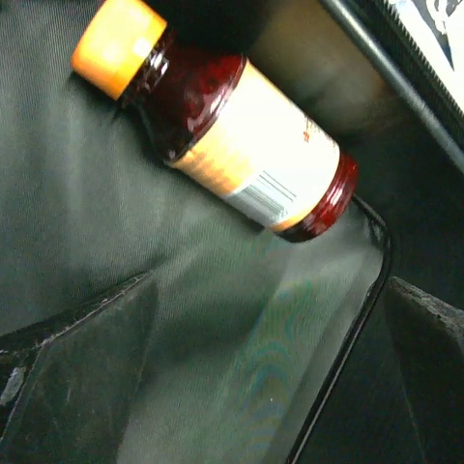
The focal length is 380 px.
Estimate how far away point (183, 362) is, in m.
0.168
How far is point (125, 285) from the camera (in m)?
0.127
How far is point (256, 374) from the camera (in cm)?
18.9
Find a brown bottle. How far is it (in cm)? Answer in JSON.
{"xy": [223, 126], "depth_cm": 11.6}
